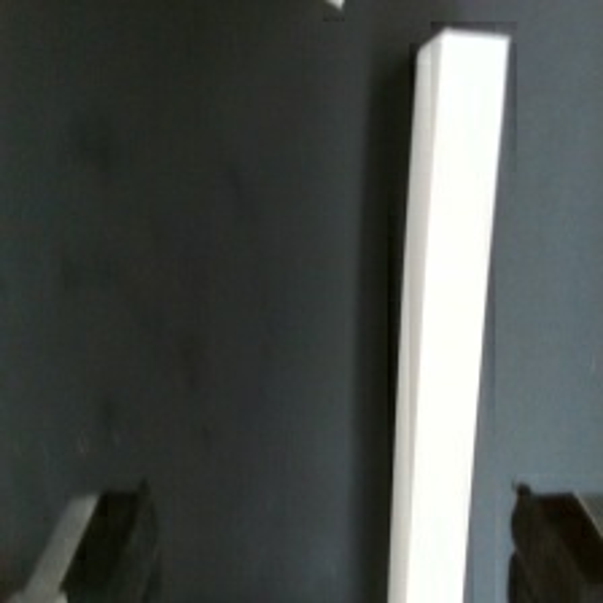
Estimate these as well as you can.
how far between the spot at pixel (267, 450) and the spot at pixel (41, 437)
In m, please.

Approximately 0.095 metres.

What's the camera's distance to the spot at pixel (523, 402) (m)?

About 0.177 metres.

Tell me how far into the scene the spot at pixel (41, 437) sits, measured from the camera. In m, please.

Roughly 0.179 metres from the viewpoint.

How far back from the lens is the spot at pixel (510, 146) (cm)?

Close to 16.5 centimetres.

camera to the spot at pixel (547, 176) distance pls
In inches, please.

Roughly 6.6 inches.

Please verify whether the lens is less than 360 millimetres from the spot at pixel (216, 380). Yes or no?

yes

